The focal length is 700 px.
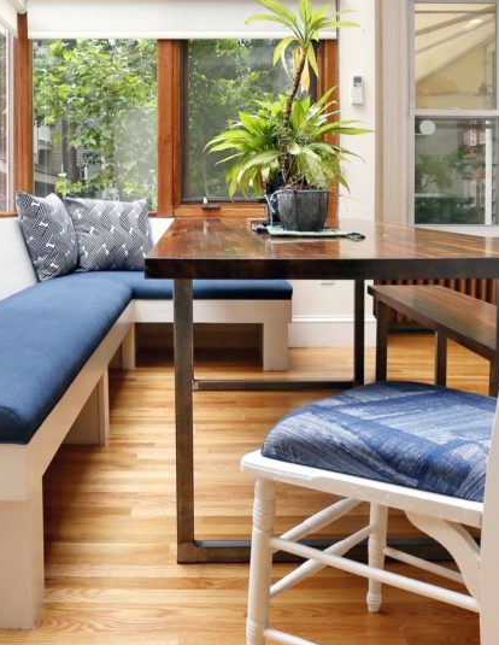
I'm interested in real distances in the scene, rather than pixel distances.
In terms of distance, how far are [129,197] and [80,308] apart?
206 centimetres

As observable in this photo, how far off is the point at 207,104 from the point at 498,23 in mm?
2044

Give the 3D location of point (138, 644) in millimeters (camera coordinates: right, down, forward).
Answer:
(-222, 622, 1439)

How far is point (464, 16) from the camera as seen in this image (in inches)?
182

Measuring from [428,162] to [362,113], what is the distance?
2.08ft

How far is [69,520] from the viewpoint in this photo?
6.48ft

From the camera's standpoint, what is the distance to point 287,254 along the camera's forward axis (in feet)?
4.87

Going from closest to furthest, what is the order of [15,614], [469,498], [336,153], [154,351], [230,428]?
[469,498] → [15,614] → [336,153] → [230,428] → [154,351]

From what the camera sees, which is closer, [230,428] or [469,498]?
[469,498]

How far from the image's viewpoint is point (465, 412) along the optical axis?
124cm

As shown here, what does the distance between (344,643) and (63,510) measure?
3.02 ft

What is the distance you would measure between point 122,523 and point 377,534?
0.75 meters

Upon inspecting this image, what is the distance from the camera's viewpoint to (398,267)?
1.43m

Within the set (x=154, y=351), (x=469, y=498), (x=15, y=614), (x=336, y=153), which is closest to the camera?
(x=469, y=498)

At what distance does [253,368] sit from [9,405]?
2.52 m

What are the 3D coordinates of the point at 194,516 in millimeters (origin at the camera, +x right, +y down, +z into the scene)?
(-152, 514, 1950)

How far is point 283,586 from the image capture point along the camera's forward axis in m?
1.29

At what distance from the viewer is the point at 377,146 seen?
4.55 m

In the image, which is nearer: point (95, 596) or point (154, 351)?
point (95, 596)

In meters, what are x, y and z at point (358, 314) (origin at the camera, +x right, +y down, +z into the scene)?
(0.42, -0.04, 2.79)

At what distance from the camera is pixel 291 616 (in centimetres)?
156

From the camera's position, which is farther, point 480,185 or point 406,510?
point 480,185

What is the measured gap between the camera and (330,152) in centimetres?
209
